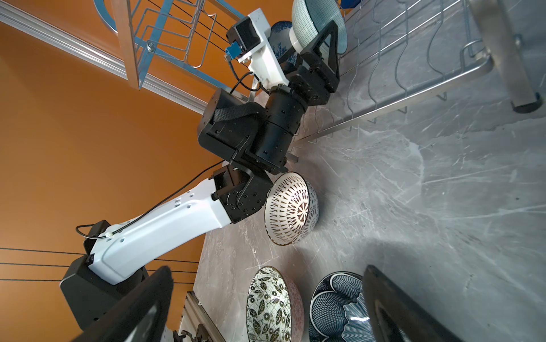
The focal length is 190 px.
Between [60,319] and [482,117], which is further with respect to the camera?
[60,319]

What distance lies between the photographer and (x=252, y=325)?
31.9 cm

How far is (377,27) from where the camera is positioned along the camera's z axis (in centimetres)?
35.0

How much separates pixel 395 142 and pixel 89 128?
909mm

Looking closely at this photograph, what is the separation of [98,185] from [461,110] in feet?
3.052

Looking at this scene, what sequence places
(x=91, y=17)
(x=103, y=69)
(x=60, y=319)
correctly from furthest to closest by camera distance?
(x=103, y=69) > (x=91, y=17) > (x=60, y=319)

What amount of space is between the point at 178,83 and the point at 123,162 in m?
0.366

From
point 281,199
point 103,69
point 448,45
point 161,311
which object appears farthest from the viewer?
point 103,69

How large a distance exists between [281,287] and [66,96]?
88.6 centimetres

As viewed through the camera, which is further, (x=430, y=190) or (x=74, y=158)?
(x=74, y=158)

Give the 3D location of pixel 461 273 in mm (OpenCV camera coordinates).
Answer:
(181, 92, 178)

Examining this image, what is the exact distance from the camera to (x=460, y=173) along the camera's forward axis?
198mm

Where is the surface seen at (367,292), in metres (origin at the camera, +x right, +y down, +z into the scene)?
(0.049, 0.057, 0.093)

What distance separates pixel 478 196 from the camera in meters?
0.182

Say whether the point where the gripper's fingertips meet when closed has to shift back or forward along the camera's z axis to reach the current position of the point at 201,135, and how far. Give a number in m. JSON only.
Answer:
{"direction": "forward", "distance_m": 0.145}

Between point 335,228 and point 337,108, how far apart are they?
211mm

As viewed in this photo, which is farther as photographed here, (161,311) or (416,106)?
(416,106)

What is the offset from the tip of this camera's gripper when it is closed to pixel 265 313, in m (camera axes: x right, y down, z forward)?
(-0.004, 0.188, 0.239)

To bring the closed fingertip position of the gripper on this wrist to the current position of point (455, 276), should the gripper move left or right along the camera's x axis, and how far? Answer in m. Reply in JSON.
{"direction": "right", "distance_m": 0.177}

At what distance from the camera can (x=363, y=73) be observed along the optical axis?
1.136ft

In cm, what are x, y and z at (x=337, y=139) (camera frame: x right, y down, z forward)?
(12.9, -4.7, 34.9)

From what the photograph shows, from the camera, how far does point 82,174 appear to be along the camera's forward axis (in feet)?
2.121

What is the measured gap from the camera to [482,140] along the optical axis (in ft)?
0.627

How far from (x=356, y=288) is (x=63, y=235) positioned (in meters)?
0.840

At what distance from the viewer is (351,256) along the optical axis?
0.872 feet

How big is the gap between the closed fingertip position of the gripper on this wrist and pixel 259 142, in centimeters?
19.3

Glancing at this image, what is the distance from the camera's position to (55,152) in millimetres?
619
